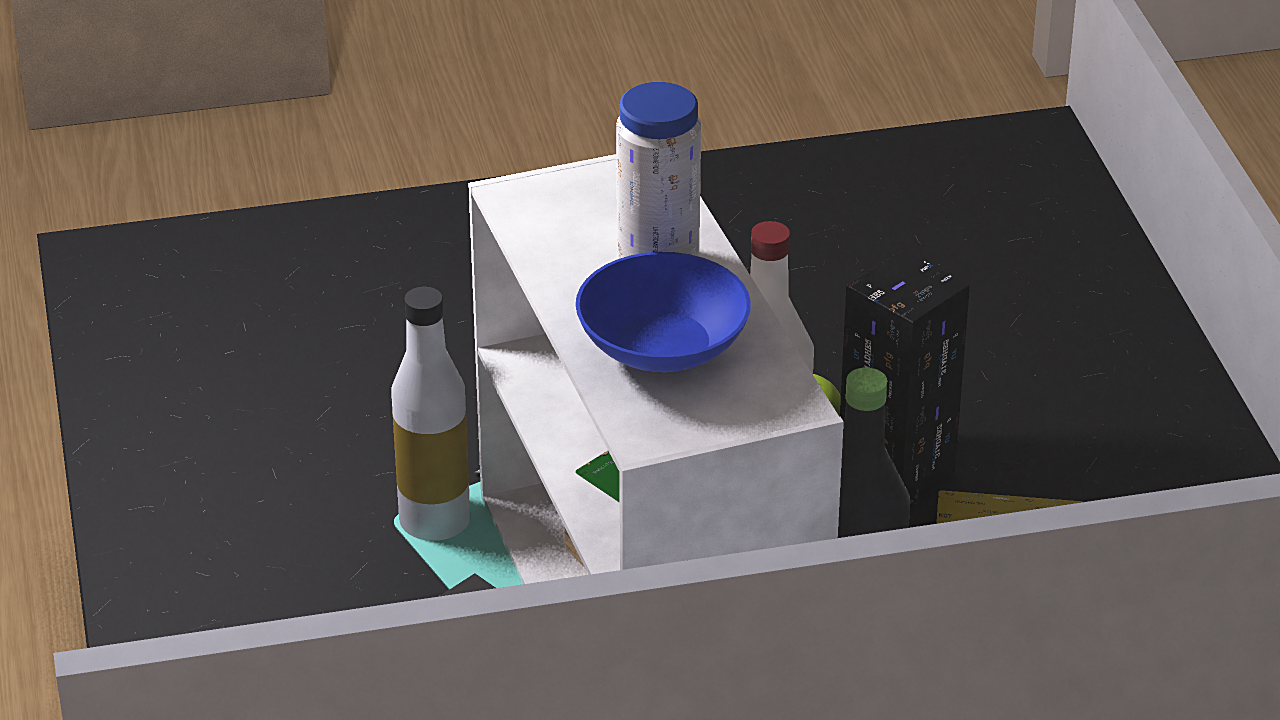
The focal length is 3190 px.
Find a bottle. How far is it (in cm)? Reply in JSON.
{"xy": [430, 426], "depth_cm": 258.7}
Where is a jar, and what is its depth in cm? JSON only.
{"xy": [658, 170], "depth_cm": 232.6}
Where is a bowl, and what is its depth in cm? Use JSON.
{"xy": [663, 310], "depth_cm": 236.9}
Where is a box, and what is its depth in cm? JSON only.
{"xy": [915, 358], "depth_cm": 259.9}
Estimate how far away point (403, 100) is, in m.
4.282
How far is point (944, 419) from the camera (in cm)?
268.0
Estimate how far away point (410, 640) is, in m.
1.841
